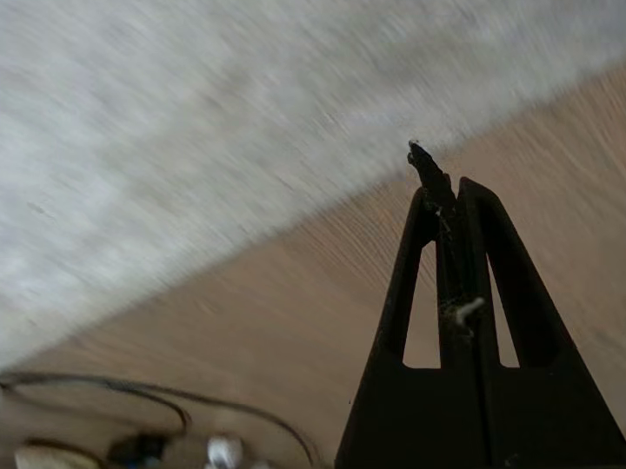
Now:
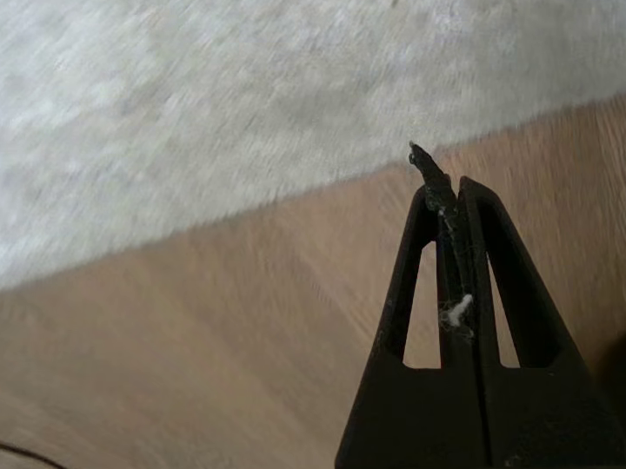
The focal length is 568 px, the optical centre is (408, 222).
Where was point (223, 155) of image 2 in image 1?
[327, 133]
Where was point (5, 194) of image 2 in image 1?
[140, 205]
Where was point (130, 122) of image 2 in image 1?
[223, 116]
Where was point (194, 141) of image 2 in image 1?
[292, 123]
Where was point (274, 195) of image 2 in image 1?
[393, 165]
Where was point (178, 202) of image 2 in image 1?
[296, 188]
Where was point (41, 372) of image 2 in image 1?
[226, 346]
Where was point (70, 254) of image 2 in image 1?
[214, 249]
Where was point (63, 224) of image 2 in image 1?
[198, 223]
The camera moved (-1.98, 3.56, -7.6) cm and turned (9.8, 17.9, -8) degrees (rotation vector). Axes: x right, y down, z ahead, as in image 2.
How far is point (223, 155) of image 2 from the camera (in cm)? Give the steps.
Same point in image 1: (327, 133)
Lens distortion: small
Corrected for the turn = (327, 133) rotated by (-9.8, -17.9, 8) degrees = (142, 203)
Parallax in x = 142 − 223 = -81 px
Pixels from centre = 142 − 408 = -266 px
Depth = (focal length × move right − pixels from centre × move ahead) / parallax = (568 × (-1.98) − (-266) × (-7.6)) / (-81) = (-1124.64 − 2021.6) / (-81) = -3146.24 / (-81) = 38.8 cm
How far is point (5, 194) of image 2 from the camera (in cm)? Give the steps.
Same point in image 1: (140, 205)
Lens distortion: too large to triangulate
Depth by eye ≈ 40.3 cm
